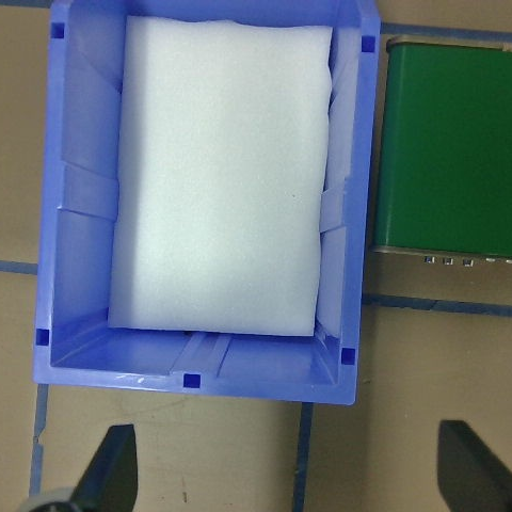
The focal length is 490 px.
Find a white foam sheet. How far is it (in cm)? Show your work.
Pixel: (224, 133)
Endpoints: (212, 331), (230, 21)
Apparent size = √((230 - 212)² + (331 - 21)²) = 311 px
Physical size ≈ 25.3 cm
Depth = focal length × physical size / apparent size = 490 × 25.3 / 311 = 39.9 cm
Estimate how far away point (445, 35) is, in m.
0.428
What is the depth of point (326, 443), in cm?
43.7
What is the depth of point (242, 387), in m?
0.300
